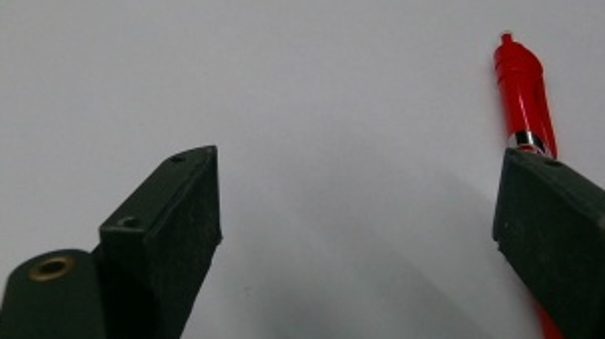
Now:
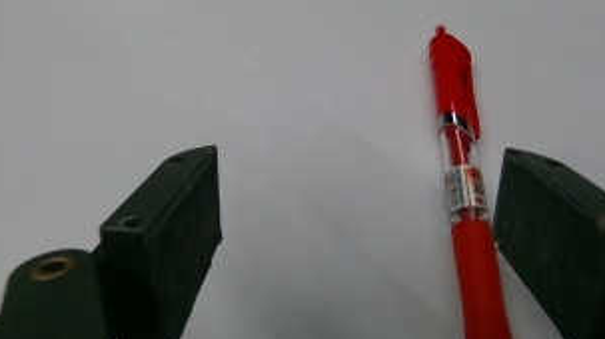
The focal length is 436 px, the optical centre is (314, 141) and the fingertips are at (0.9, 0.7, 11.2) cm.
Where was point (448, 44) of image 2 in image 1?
[517, 54]
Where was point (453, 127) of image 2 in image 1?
[529, 147]
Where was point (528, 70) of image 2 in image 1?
out of view
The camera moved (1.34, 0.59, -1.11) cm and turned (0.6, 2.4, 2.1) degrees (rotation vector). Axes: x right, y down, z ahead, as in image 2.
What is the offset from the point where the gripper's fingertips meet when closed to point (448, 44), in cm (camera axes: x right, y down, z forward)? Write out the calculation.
In image 1: (517, 54)
Lens distortion: small
With the camera's turn undone = (517, 54) rotated by (-0.6, -2.4, -2.1) degrees = (492, 53)
Shift in x = 492 − 448 = 44 px
Pixels from centre = 492 − 314 = 178 px
Depth = (focal length × move right − pixels from centre × move ahead) / shift = (436 × 1.34 − 178 × (-1.11)) / 44 = (584.24 − (-197.58)) / 44 = 781.82 / 44 = 17.8 cm
Right of the camera = (x − centre x) × depth / focal length = (448 − 314) × 17.8 / 436 = 5.5 cm
Down from the camera = (y − centre y) × depth / focal length = (44 − 141) × 17.8 / 436 = -4.0 cm
Offset = (right, down, depth) − fingertips = (5.5, -4.0, 17.8) − (0.9, 0.7, 11.2) = (4.6, -4.7, 6.6) cm
Between the fingers? no
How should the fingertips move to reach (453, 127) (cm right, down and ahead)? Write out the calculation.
In image 1: (529, 147)
Lens distortion: small
With the camera's turn undone = (529, 147) rotated by (-0.6, -2.4, -2.1) degrees = (507, 144)
Shift in x = 507 − 453 = 54 px
Pixels from centre = 507 − 314 = 193 px
Depth = (focal length × move right − pixels from centre × move ahead) / shift = (436 × 1.34 − 193 × (-1.11)) / 54 = (584.24 − (-214.23)) / 54 = 798.47 / 54 = 14.8 cm
Right of the camera = (x − centre x) × depth / focal length = (453 − 314) × 14.8 / 436 = 4.7 cm
Down from the camera = (y − centre y) × depth / focal length = (127 − 141) × 14.8 / 436 = -0.5 cm
Offset = (right, down, depth) − fingertips = (4.7, -0.5, 14.8) − (0.9, 0.7, 11.2) = (3.8, -1.2, 3.6) cm
Between the fingers? no
